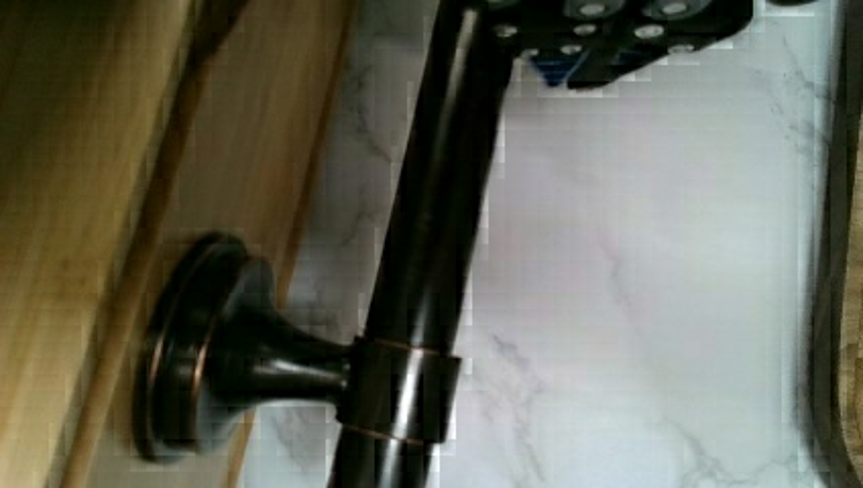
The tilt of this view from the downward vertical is 10°.
